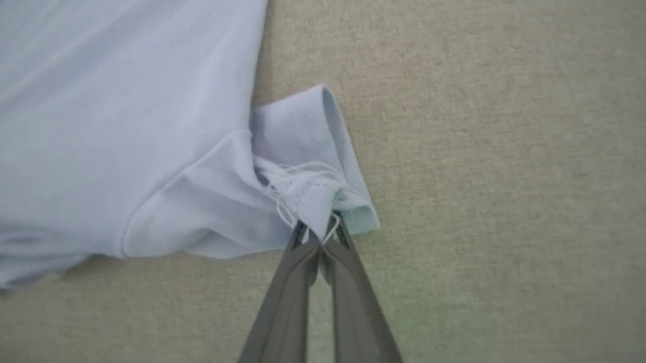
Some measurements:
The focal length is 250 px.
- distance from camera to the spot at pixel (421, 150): 5.3 in
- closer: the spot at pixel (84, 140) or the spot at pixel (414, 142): the spot at pixel (414, 142)
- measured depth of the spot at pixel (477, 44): 5.8 in
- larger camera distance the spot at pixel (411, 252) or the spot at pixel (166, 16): the spot at pixel (166, 16)
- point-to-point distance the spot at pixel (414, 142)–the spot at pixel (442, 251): 2.3 in
